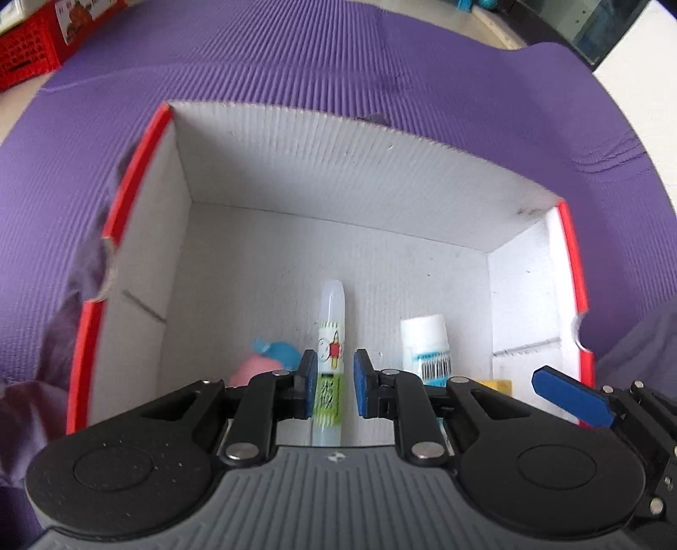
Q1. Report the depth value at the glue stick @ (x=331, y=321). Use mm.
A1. Estimated at 219 mm.

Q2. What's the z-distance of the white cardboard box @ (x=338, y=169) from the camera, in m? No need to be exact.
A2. The white cardboard box @ (x=338, y=169) sits about 0.19 m away.

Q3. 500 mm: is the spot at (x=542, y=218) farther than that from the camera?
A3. No.

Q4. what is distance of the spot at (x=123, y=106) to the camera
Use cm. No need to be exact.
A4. It's 29 cm away.

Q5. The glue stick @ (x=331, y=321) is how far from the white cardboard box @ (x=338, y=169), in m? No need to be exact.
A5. Around 0.10 m.

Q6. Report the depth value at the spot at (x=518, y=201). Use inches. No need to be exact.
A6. I'd estimate 8 in.

